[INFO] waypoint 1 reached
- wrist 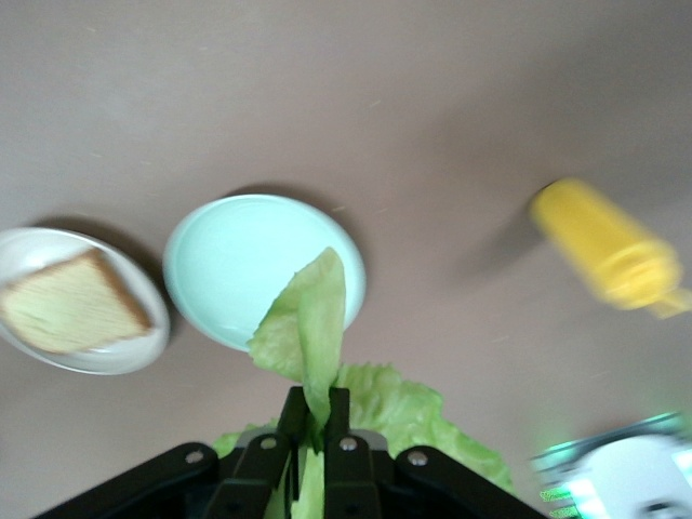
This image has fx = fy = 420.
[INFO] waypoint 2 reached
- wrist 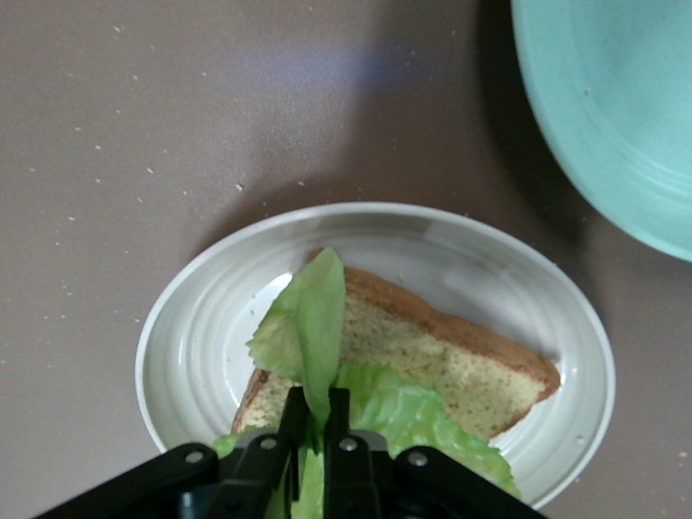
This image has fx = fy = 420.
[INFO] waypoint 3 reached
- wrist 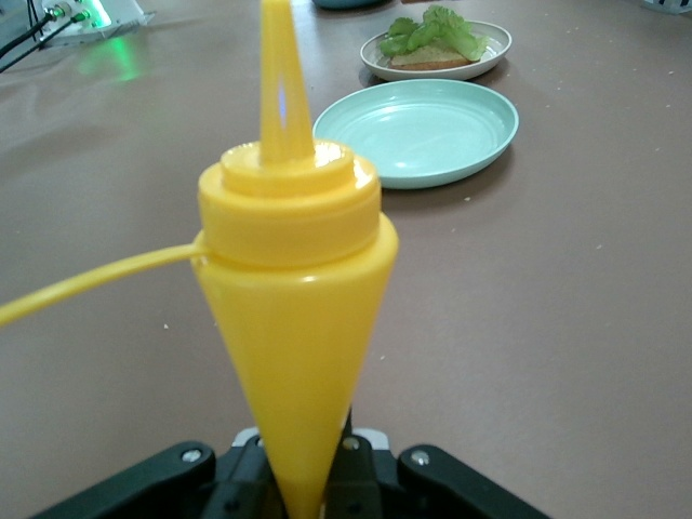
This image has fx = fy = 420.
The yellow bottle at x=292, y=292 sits 3.4 in from the camera.
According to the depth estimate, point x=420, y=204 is 14.0 in from the camera.
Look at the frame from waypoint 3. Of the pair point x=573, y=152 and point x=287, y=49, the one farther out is point x=573, y=152.
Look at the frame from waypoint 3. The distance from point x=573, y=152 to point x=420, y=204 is 6.2 in.
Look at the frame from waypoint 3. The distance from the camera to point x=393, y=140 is 16.9 in.
